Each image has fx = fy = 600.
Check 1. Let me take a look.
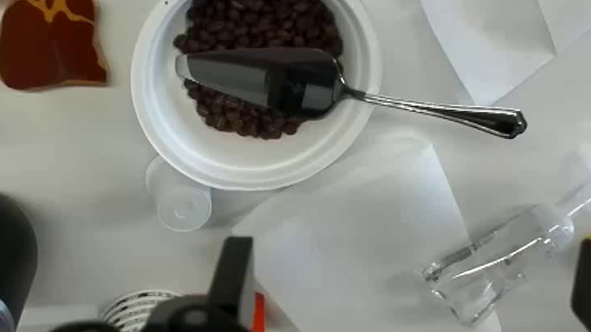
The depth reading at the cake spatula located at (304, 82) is 39.7 centimetres.
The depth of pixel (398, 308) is 56.5 centimetres.
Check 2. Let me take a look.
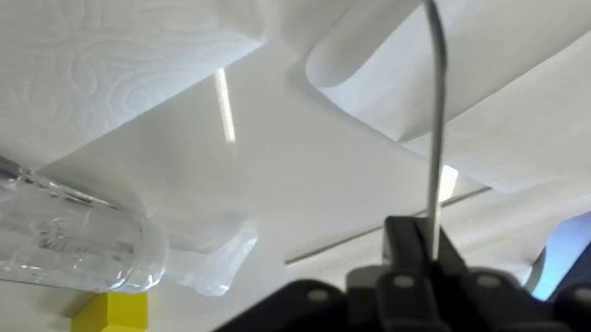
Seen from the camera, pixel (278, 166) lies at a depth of 32.7 centimetres.
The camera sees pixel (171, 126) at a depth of 28.8 centimetres.
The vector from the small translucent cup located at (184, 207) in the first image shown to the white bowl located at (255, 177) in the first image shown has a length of 5.4 centimetres.
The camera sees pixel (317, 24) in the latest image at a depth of 25.4 centimetres.
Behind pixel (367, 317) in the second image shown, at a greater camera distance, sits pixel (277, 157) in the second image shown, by 19.9 centimetres.
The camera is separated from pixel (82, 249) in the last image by 29.9 centimetres.
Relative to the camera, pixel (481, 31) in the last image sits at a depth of 26.3 centimetres.
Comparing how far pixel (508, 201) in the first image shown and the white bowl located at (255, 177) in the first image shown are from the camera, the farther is pixel (508, 201) in the first image shown.
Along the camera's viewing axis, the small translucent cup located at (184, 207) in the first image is 41.3 centimetres out.
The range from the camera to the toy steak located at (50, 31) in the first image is 37.0 centimetres.
